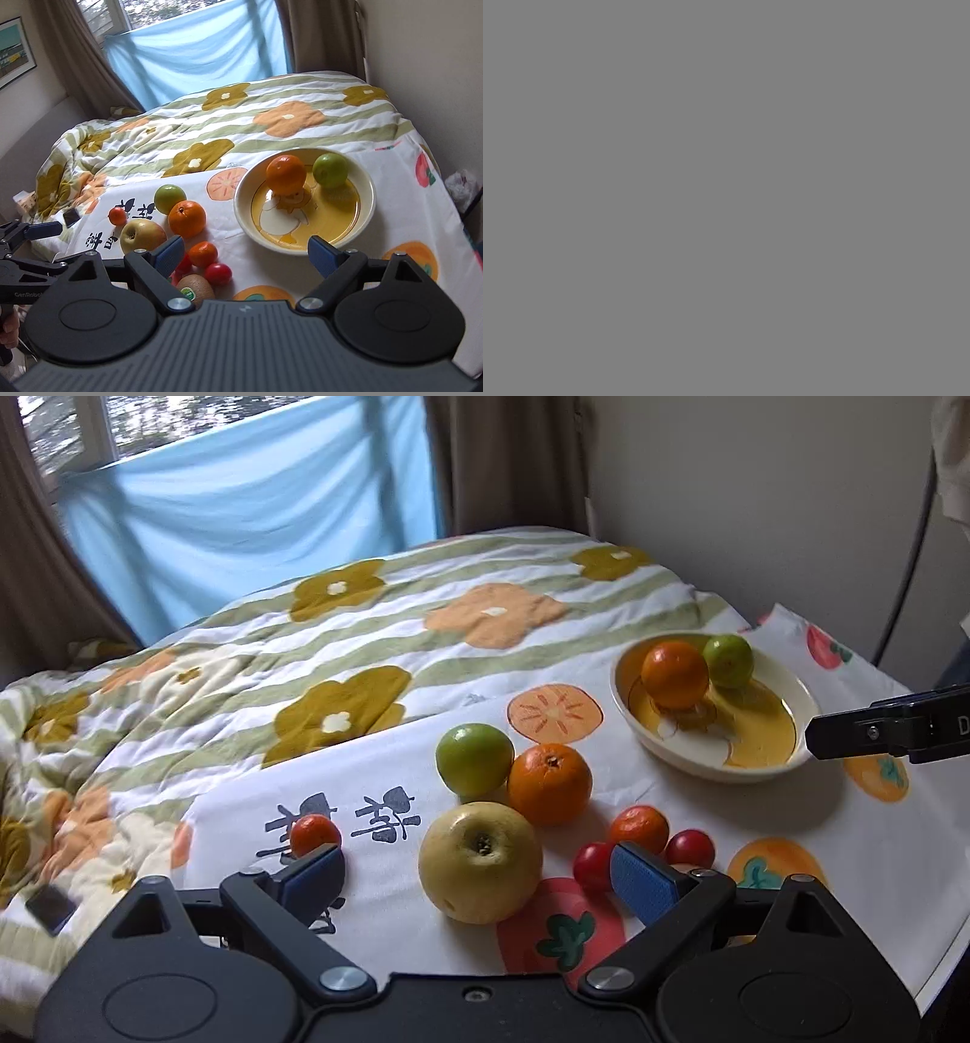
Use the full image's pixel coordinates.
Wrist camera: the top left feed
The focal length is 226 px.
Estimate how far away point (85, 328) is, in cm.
3.7
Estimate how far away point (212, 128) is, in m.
0.955
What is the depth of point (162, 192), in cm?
35.6
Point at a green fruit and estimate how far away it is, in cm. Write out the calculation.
Position in the image: (330, 170)
Edges: (323, 189), (336, 152)
Size in the image = sqrt((336 - 323)**2 + (189 - 152)**2) = 39 px
Real size ~ 5.6 cm
Distance from the camera = focal length * real size / size in the image = 226 * 5.6 / 39 = 32.5 cm
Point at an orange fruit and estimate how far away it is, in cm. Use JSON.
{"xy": [286, 174], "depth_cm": 31.4}
